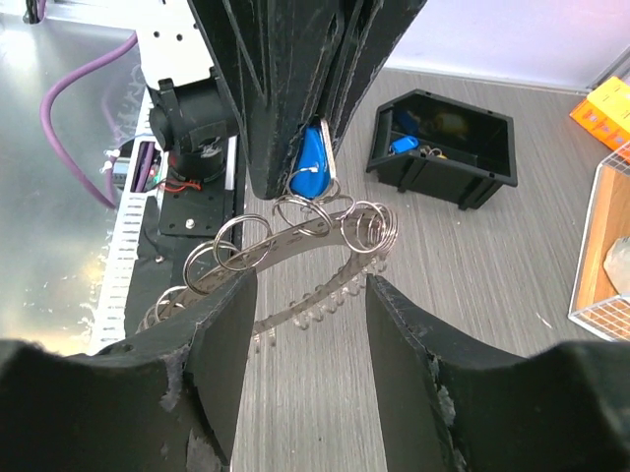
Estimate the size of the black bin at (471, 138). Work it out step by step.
True size ≈ 18.8 cm
Edges: (375, 130), (516, 171)
Size in the image = √((516 − 375)² + (171 − 130)²) = 147 px
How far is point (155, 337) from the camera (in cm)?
8.2
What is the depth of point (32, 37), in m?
0.540
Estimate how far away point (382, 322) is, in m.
0.110
